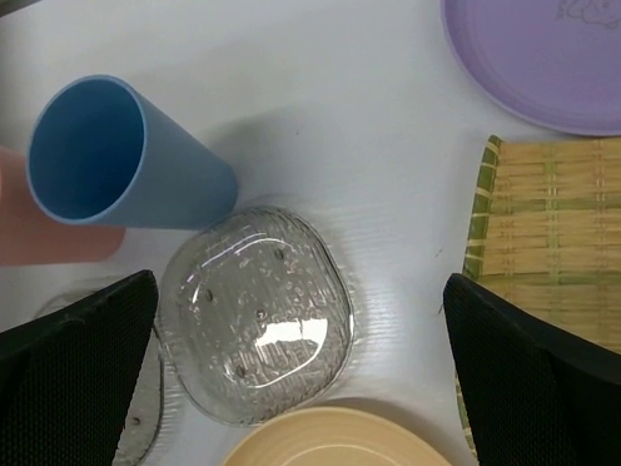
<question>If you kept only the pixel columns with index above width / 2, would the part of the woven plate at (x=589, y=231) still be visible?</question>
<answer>yes</answer>
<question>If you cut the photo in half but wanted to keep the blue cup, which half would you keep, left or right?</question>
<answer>left</answer>
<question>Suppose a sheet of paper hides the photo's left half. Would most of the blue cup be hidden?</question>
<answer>yes</answer>
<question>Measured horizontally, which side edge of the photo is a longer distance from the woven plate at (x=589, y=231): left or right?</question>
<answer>left</answer>
